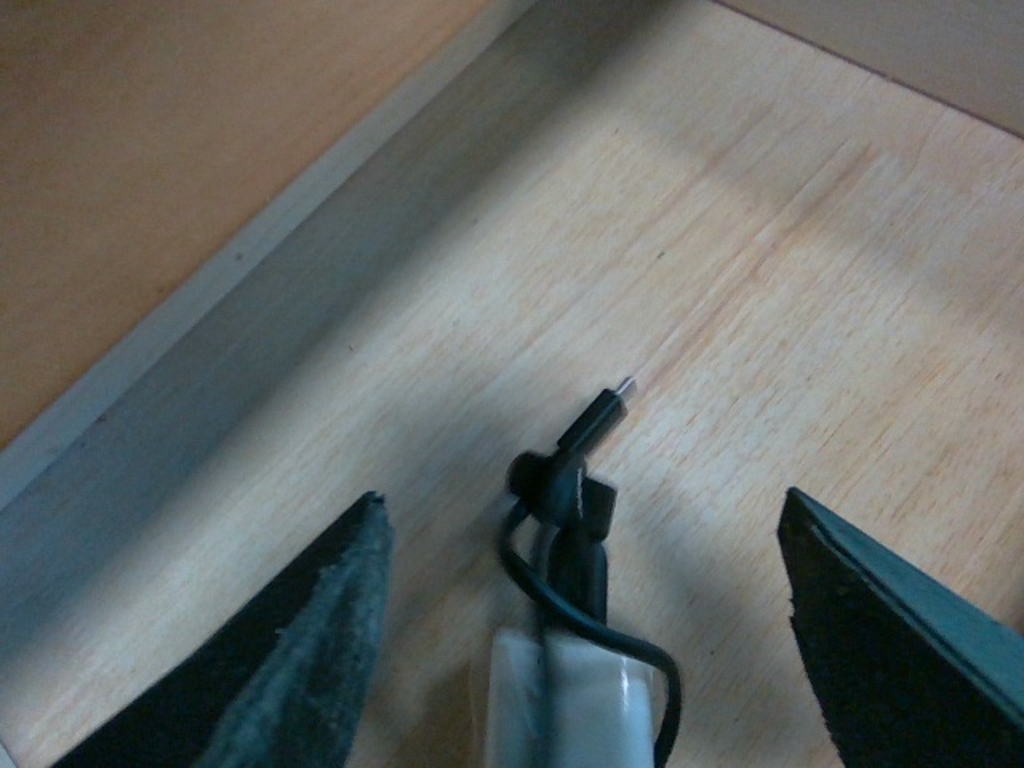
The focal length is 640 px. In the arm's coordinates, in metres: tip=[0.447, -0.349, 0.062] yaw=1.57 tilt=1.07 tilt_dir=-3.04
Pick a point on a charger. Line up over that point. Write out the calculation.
Charger: at (560, 703)
Going straight down, the gripper lands at: (589, 609)
Error right in the image ~ -0.006 m
Error up in the image ~ -0.021 m
Image right, in the arm's axes = (cos(yaw), sin(yaw)) = (cos(1.57), sin(1.57)) = (0.001, 1.000)
Image up, in the arm's axes = (-sin(yaw), cos(yaw)) = (-1.000, 0.001)
Move = error right * image right + error up * image up = -0.006 * (0.001, 1.000) + (-0.021) * (-1.000, 0.001) = (0.021, -0.006) m
Target = tip + move = (0.447, -0.349) + (0.021, -0.006) = (0.468, -0.355) m
Distance to move = sqrt(0.021**2 + (-0.006)**2) = 0.022 m
Lined up before moving (within 0.02 m)? 0.022 >= 0.02, so no
